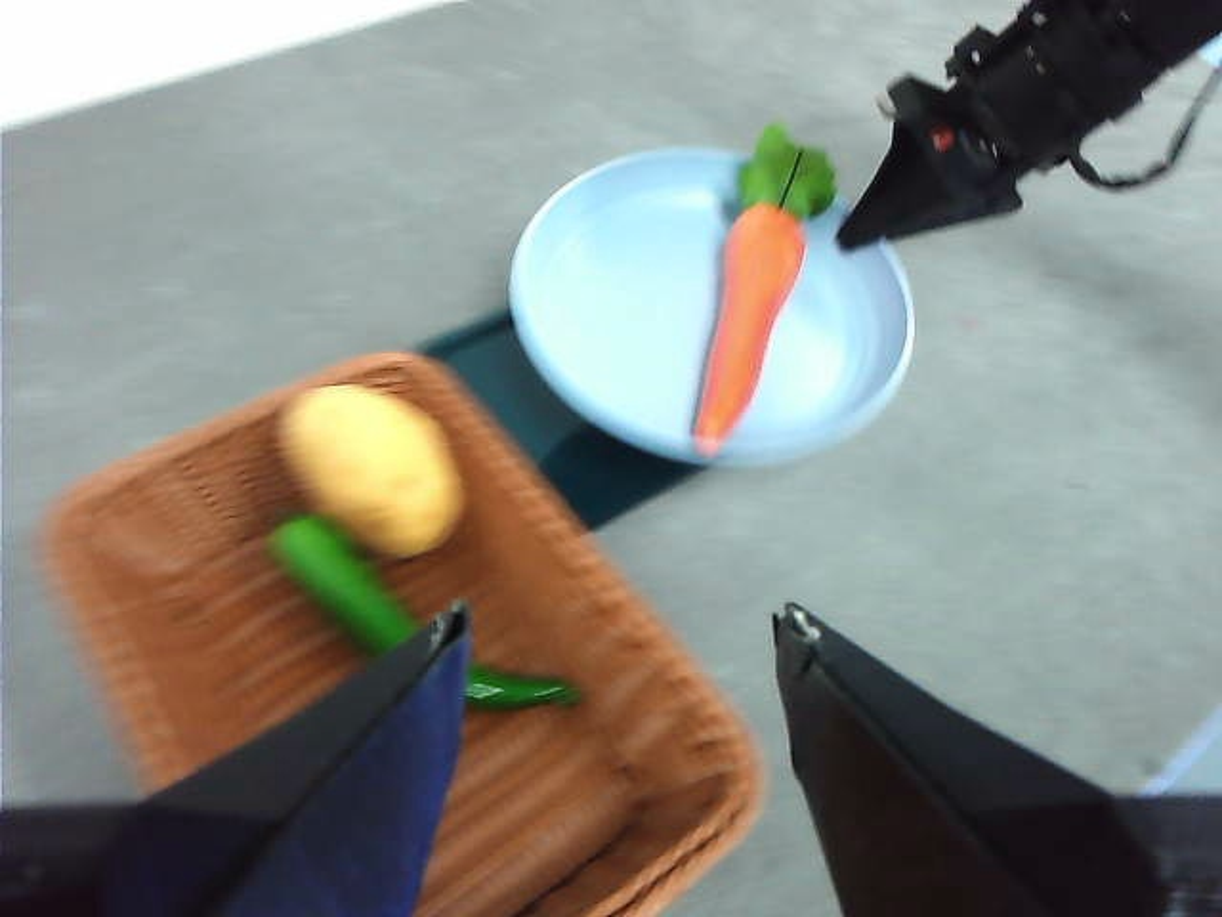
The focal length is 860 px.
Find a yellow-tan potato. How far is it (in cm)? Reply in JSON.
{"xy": [371, 459], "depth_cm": 40.3}
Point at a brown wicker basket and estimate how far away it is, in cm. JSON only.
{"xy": [596, 807], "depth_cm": 37.9}
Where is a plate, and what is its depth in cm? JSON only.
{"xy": [617, 262], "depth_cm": 57.6}
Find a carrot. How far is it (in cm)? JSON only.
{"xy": [787, 186], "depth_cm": 56.0}
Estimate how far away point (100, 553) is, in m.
0.391
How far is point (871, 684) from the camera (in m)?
0.102
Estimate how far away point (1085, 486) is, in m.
0.515
